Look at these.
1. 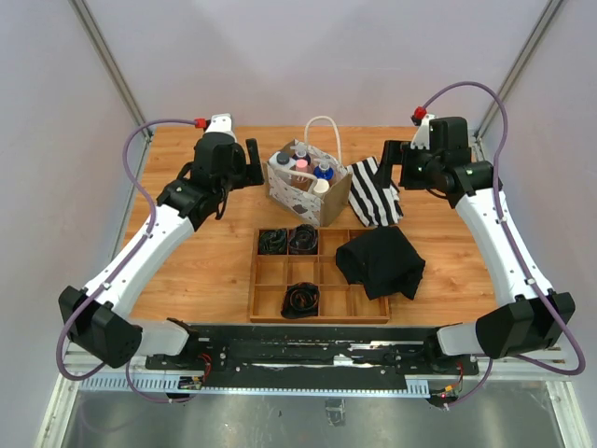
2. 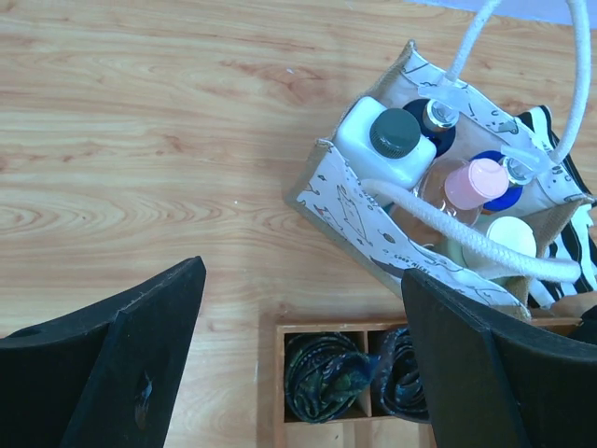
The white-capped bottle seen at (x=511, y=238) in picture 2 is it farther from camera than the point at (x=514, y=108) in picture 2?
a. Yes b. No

b.

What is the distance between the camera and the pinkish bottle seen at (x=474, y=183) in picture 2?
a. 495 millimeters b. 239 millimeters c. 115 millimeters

b.

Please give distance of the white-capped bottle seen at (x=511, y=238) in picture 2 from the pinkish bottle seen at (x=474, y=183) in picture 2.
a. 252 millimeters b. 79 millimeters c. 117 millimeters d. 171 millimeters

b.

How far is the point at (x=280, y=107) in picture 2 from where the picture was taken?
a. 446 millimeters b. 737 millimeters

a.

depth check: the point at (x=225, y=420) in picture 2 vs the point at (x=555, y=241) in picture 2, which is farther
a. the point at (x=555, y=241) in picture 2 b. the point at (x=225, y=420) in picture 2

a.

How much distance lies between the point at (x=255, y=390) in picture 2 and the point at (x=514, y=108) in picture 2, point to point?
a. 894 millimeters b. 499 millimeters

b.

